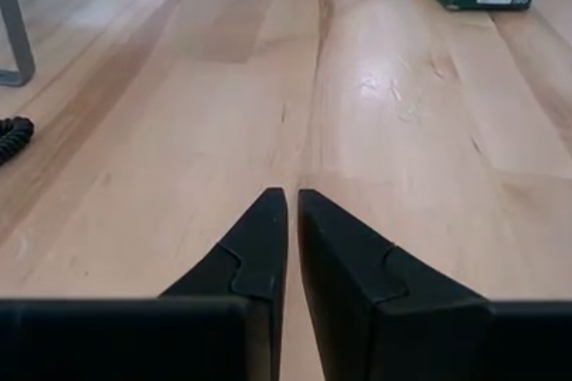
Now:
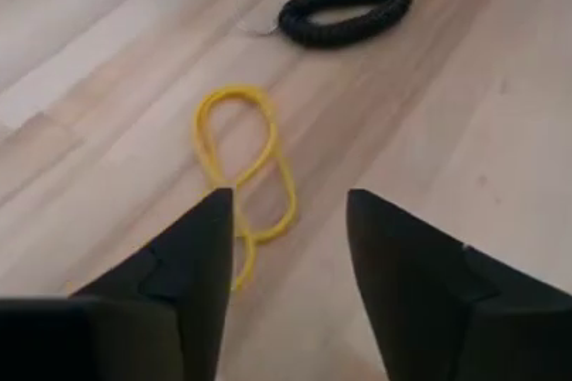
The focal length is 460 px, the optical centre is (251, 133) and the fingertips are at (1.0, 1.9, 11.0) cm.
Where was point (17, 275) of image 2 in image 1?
out of view
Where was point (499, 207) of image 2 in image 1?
[86, 277]
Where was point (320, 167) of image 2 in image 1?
out of view
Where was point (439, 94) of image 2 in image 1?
[49, 200]
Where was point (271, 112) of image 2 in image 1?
out of view
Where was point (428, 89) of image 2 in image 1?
[40, 199]
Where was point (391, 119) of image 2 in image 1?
[1, 232]
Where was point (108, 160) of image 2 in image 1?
out of view
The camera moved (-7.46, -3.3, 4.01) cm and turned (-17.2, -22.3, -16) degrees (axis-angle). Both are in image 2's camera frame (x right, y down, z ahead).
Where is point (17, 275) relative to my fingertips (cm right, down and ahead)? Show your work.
In image 1: out of view, so can't triangulate
Estimated depth: about 14.0 cm
Right of the camera = (x - centre x) * depth / focal length = (17 - 251) * 14.0 / 460 = -7.1 cm
Down from the camera = (y - centre y) * depth / focal length = (275 - 133) * 14.0 / 460 = 4.3 cm
Offset = (right, down, depth) - fingertips = (-7.1, 4.3, 14.0) - (1.0, 1.9, 11.0) = (-8.1, 2.4, 3.0) cm
Would closing now pinch that exact spot? no
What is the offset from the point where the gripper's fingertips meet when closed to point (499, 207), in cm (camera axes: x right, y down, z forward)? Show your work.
In image 1: (86, 277)
Lens distortion: small
Corrected for the turn = (86, 277) rotated by (17.2, 22.3, 16) degrees = (262, 108)
Shift in x = 262 - 499 = -237 px
Pixels from centre = 262 - 251 = 11 px
Depth = (focal length * move right - pixels from centre * move ahead) / shift = (460 * (-7.46) - 11 * 4.01) / (-237) = (-3431.6 - 44.11) / (-237) = -3475.71 / (-237) = 14.7 cm
Right of the camera = (x - centre x) * depth / focal length = (499 - 251) * 14.7 / 460 = 7.9 cm
Down from the camera = (y - centre y) * depth / focal length = (207 - 133) * 14.7 / 460 = 2.4 cm
Offset = (right, down, depth) - fingertips = (7.9, 2.4, 14.7) - (1.0, 1.9, 11.0) = (6.9, 0.5, 3.7) cm
Would closing now pinch that exact spot? no
